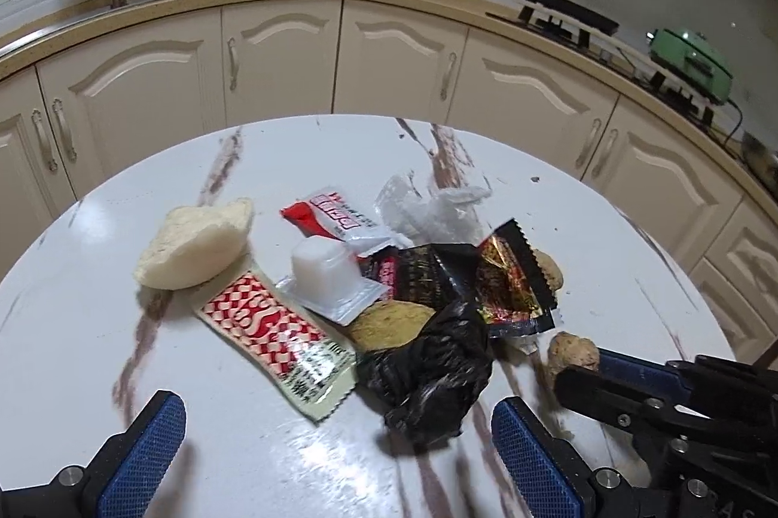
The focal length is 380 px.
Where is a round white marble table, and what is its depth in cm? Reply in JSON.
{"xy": [311, 501], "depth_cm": 12.9}
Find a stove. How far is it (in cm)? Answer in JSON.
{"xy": [568, 14], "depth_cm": 64.8}
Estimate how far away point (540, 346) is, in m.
0.185
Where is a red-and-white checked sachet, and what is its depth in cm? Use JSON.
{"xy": [275, 331], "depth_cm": 16.7}
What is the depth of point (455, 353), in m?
0.134
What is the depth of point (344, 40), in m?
1.008
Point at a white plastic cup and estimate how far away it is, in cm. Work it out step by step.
Pixel: (321, 271)
Edge pixels: (297, 244), (359, 313)
Span in the image = √((359 - 297)² + (313 - 244)²) = 93 px
Actual span ≈ 4.0 cm
Distance from the camera = focal length × actual span / span in the image = 380 × 4.0 / 93 = 16.3 cm
